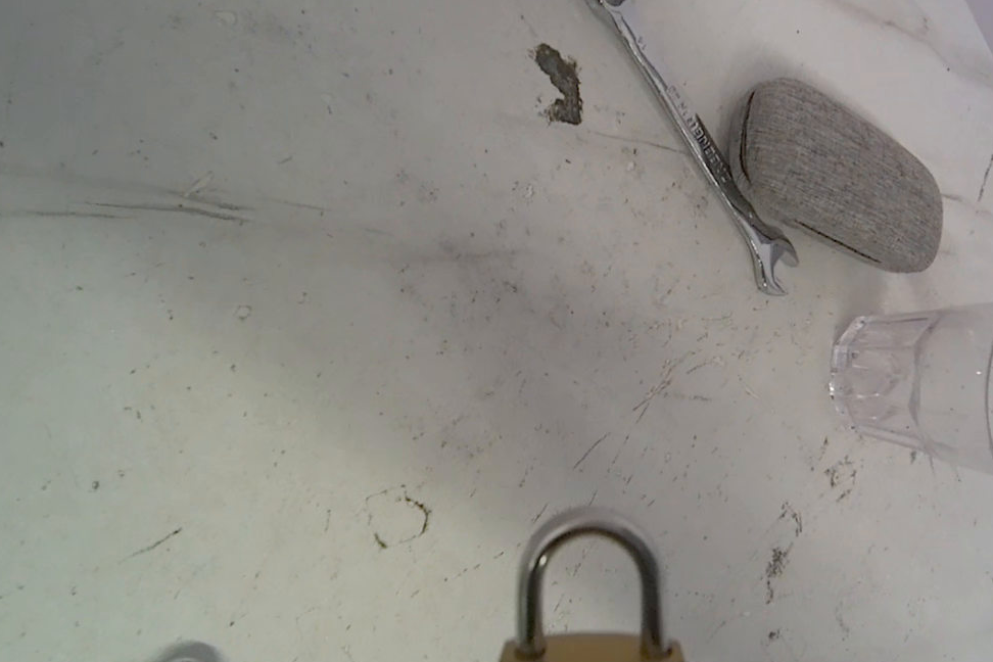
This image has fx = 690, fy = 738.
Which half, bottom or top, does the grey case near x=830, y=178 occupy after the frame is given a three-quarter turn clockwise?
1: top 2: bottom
1: top
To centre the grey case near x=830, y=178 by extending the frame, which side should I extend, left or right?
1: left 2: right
2: right
